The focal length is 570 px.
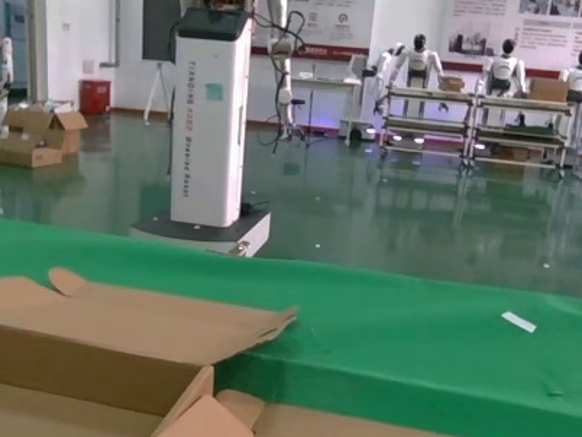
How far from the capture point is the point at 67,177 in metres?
4.425

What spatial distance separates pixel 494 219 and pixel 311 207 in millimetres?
1342

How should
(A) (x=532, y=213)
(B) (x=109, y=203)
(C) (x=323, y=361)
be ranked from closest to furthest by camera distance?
(C) (x=323, y=361), (B) (x=109, y=203), (A) (x=532, y=213)

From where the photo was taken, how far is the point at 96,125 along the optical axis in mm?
6383

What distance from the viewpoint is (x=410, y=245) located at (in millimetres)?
3424

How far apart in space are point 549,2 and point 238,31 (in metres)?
4.820

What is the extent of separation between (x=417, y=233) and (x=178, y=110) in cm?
183.1

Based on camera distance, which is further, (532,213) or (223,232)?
(532,213)

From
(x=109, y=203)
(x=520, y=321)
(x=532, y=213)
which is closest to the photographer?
(x=520, y=321)

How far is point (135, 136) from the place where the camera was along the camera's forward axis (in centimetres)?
604.4

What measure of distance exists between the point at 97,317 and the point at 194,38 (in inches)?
81.05

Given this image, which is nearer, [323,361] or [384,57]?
[323,361]

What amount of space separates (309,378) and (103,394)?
0.560ft

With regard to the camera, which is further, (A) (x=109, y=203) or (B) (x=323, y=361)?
(A) (x=109, y=203)

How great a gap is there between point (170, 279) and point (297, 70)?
236.08 inches

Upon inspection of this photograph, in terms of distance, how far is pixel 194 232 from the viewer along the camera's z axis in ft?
8.344

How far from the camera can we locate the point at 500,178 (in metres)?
5.414

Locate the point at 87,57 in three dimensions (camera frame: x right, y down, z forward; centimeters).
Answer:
(-233.1, -185.1, 653.3)

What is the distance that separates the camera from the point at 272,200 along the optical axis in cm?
411.5

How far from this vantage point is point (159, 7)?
6.383 meters

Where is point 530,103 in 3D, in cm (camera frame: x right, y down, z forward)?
(247.6, -119.0, 581.7)

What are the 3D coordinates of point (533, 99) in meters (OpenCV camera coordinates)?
(2.565, -1.264, 5.951)

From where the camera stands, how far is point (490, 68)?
6007mm
